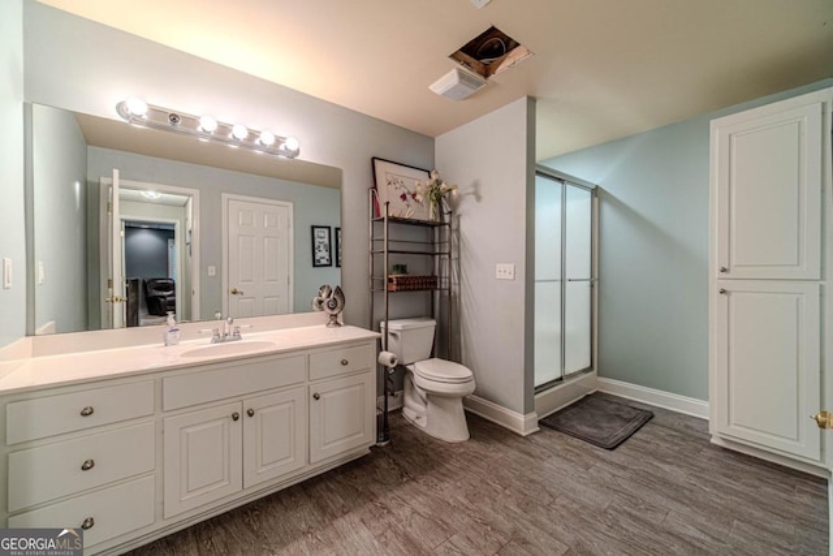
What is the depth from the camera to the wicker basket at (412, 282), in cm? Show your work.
Edge pixels: (387, 283), (437, 283)
Real size across the line of sight ≈ 39.6 cm
Size in pixels = 437 - 387 = 50 px
Focal length ≈ 330 px
Distance = focal length · real size / size in pixels = 330 · 39.6 / 50 = 261.4 cm
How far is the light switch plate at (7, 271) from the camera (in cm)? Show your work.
Edge pixels: (7, 257), (8, 289)
Real size across the line of sight ≈ 12.2 cm
Size in pixels = √((8 - 7)² + (289 - 257)²) = 32 px
Distance = focal length · real size / size in pixels = 330 · 12.2 / 32 = 125.8 cm
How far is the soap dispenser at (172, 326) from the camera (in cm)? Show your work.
Edge pixels: (172, 311), (172, 345)
Real size across the line of sight ≈ 18.3 cm
Size in pixels = 345 - 311 = 34 px
Distance = focal length · real size / size in pixels = 330 · 18.3 / 34 = 177.6 cm
